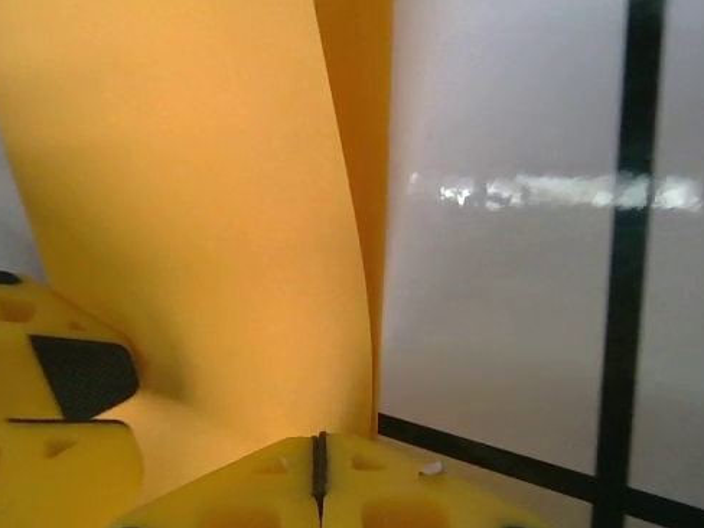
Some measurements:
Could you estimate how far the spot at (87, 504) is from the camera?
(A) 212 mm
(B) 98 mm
B
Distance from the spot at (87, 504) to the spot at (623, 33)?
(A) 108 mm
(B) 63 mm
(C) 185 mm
A
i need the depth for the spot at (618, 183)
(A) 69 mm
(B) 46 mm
A
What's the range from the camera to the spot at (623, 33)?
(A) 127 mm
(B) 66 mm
B
